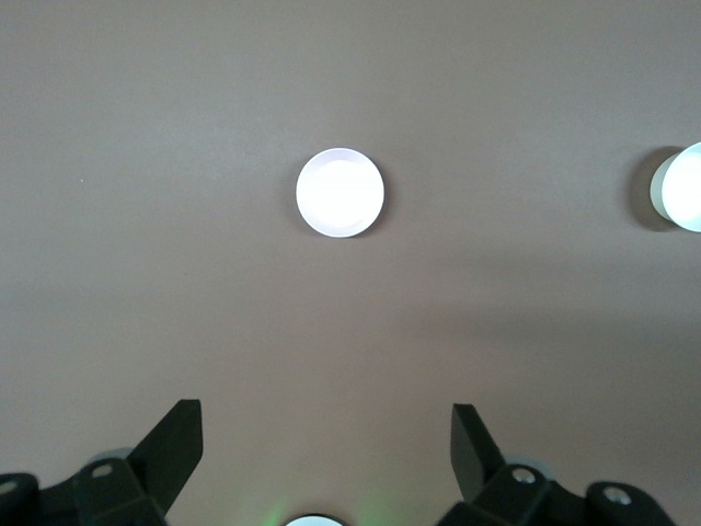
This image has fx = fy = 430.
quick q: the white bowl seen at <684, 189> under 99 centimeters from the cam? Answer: yes
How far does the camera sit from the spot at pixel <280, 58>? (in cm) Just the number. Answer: 59.0
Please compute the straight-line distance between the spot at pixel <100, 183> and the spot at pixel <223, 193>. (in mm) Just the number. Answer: 188
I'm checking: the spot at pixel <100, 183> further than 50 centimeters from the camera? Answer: yes
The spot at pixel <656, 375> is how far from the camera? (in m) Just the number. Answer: 0.628
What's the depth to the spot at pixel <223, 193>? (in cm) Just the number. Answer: 62.2
